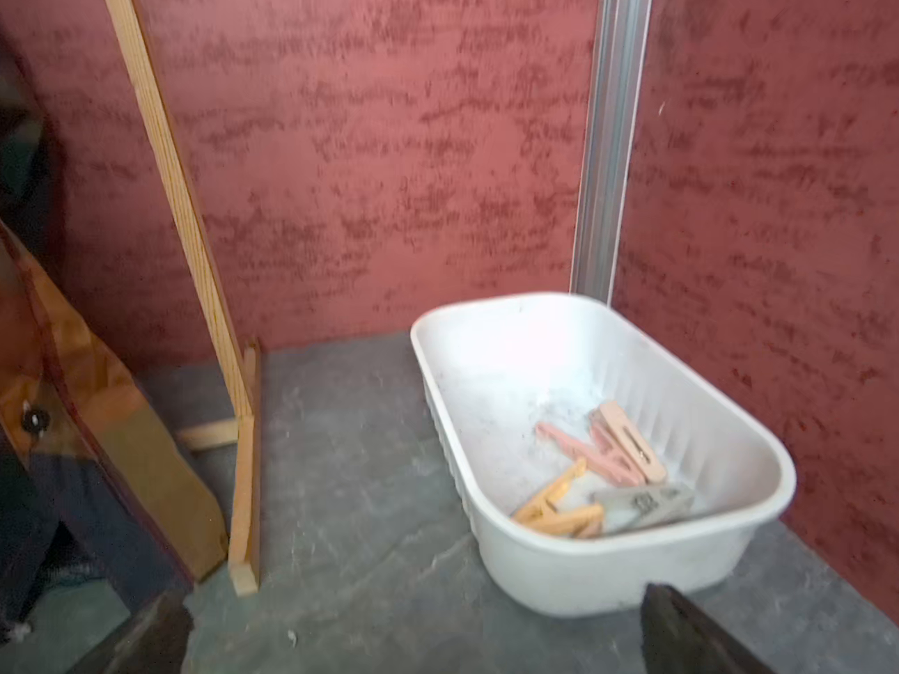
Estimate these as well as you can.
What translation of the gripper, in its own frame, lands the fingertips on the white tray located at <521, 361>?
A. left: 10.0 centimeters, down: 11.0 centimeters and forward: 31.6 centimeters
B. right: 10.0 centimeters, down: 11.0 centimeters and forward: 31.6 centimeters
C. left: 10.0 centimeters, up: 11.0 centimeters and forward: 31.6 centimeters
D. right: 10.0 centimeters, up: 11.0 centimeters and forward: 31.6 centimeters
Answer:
B. right: 10.0 centimeters, down: 11.0 centimeters and forward: 31.6 centimeters
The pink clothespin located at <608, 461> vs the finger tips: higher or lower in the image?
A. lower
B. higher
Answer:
B. higher
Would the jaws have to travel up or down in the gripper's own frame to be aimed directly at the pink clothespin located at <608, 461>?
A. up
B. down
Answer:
B. down
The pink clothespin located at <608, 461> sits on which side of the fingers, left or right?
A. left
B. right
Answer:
B. right
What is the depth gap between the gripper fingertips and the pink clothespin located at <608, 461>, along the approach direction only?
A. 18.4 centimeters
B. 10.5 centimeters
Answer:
A. 18.4 centimeters
